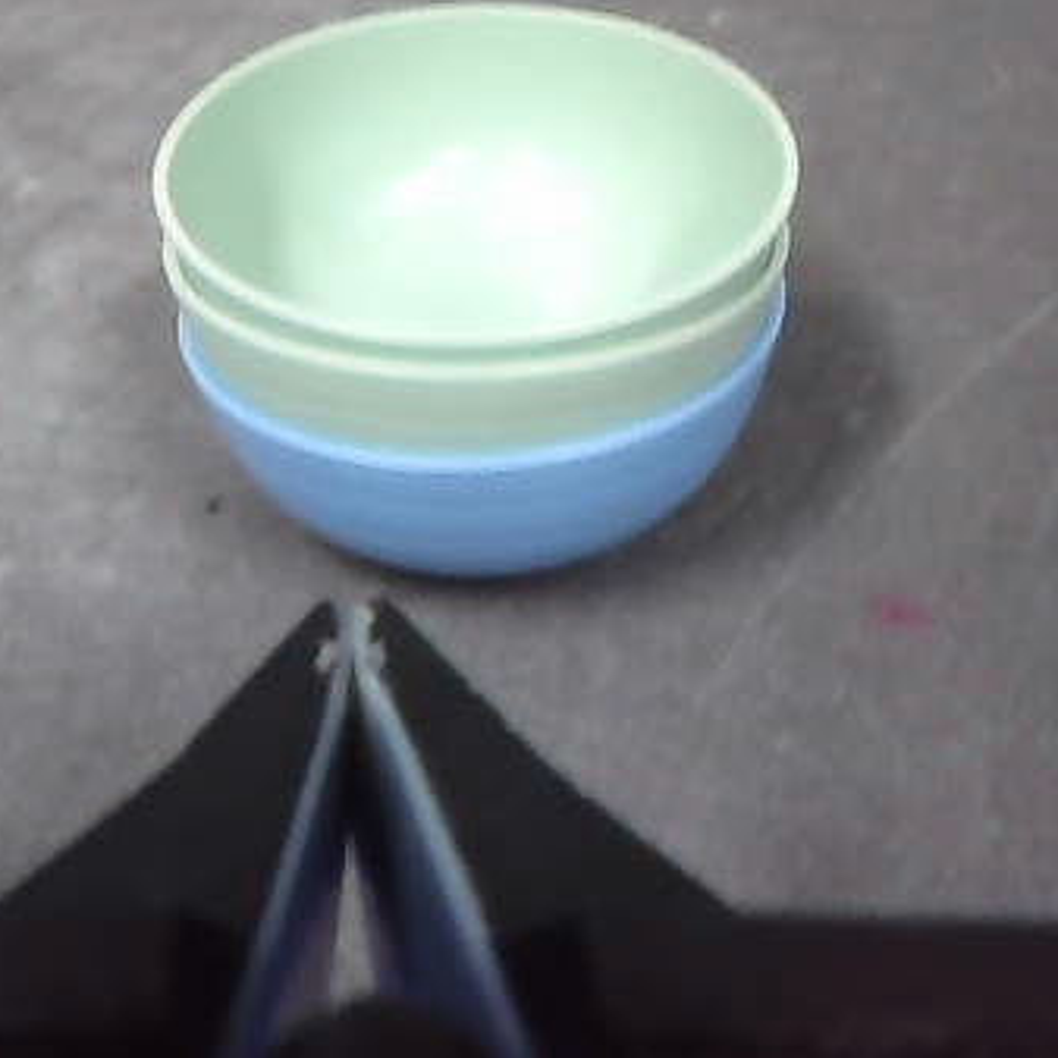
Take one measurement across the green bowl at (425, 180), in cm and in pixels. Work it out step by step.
Physical span ≈ 12.6 cm
Edge pixels: (155, 194), (794, 165)
Apparent span = √((794 − 155)² + (194 − 165)²) = 640 px
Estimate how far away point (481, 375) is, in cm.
25.3
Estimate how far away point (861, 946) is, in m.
0.057
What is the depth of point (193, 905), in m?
0.079
